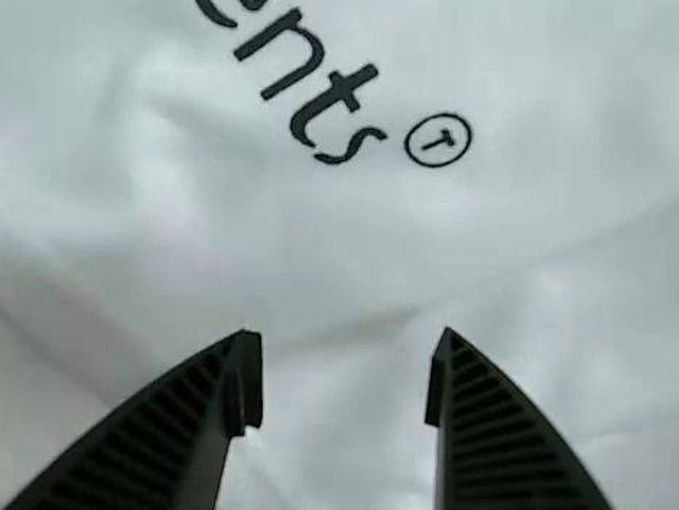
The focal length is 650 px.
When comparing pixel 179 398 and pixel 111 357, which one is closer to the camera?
pixel 179 398

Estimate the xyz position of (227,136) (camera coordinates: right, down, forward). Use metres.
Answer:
(-0.023, -0.024, 0.131)

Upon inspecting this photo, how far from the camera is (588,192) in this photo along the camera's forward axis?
138mm

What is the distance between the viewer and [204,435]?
4.02 inches

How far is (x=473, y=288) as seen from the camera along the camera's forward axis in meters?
0.15

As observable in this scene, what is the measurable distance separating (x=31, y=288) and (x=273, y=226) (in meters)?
0.06

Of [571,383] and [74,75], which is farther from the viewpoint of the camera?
[571,383]

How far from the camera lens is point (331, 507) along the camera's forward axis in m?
0.16

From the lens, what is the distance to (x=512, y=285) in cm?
14.7

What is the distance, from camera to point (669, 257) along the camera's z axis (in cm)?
14.7

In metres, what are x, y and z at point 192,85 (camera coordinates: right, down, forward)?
(-0.029, -0.033, 0.127)

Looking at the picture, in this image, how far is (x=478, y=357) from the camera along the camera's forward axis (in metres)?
0.12

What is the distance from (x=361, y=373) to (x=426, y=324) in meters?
0.02

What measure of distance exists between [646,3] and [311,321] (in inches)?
3.57

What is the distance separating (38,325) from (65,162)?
0.125 ft

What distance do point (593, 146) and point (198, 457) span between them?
0.317ft

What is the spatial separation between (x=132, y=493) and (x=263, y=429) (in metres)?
0.07

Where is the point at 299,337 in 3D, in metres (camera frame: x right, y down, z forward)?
(-0.009, 0.019, 0.149)

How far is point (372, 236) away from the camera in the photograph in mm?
140

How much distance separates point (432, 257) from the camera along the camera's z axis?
0.14 meters
